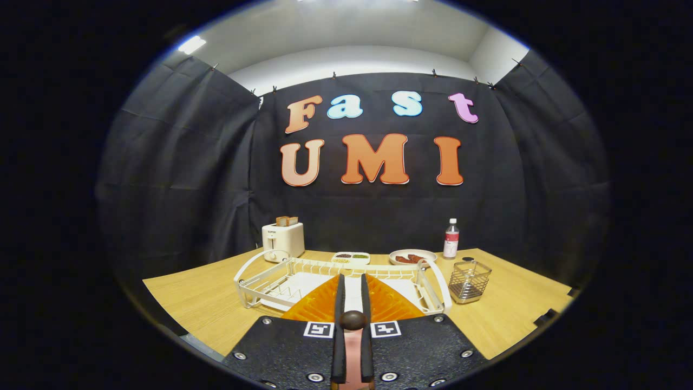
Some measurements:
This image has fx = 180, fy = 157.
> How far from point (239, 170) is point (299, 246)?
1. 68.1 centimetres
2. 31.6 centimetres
1
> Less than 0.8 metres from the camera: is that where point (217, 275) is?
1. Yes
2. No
1
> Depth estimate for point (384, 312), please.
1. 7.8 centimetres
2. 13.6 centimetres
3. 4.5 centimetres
1
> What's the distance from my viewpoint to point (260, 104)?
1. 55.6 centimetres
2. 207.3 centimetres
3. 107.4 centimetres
3
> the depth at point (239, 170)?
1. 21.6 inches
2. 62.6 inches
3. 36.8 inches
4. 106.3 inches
3
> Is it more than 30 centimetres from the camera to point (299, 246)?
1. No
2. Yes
2
